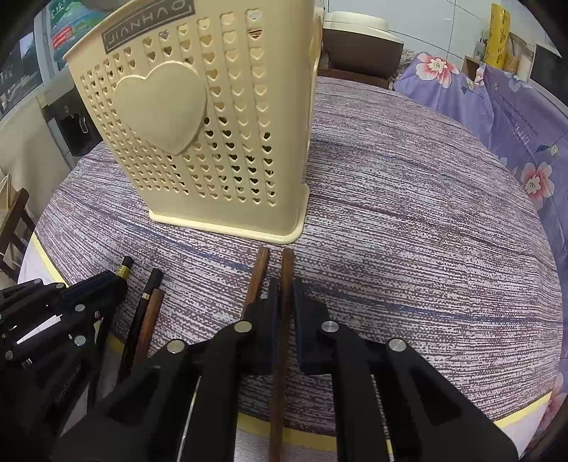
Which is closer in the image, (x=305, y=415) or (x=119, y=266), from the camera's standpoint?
(x=305, y=415)

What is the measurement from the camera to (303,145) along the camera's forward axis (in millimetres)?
95

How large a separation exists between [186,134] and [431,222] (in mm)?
186

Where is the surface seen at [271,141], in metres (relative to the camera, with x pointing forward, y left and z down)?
(0.085, 0.006, -0.036)

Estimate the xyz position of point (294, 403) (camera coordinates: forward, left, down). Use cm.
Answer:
(8.8, -0.5, 9.2)

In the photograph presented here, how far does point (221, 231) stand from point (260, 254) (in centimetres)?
3.4

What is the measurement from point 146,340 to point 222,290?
0.062 meters

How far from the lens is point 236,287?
12.9 cm

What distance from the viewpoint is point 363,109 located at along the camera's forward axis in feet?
0.911

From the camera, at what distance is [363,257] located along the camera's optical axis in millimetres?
139

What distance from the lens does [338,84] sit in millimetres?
354

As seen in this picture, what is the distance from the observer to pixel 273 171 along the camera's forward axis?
0.102 meters

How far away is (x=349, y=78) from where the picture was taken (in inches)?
18.46

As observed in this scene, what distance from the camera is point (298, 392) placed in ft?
0.302

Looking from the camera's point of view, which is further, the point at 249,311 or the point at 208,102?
the point at 249,311

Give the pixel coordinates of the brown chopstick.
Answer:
[284, 284]

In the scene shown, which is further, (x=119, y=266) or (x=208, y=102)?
(x=119, y=266)

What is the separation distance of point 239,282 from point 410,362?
0.343 feet
